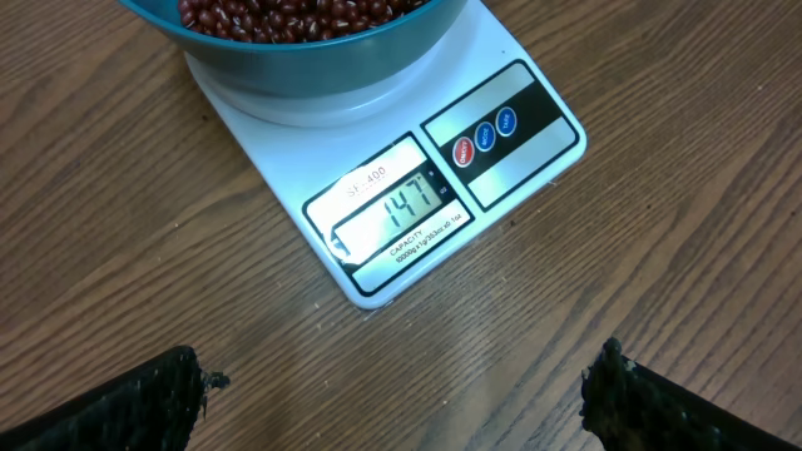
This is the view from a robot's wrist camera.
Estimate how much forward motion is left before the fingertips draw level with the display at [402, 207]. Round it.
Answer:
Approx. 5 in.
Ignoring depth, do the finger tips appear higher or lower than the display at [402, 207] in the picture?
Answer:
Lower.
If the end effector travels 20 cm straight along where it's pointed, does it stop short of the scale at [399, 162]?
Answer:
No.
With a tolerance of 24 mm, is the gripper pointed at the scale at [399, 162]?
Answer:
Yes.
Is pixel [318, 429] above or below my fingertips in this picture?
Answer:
Below.
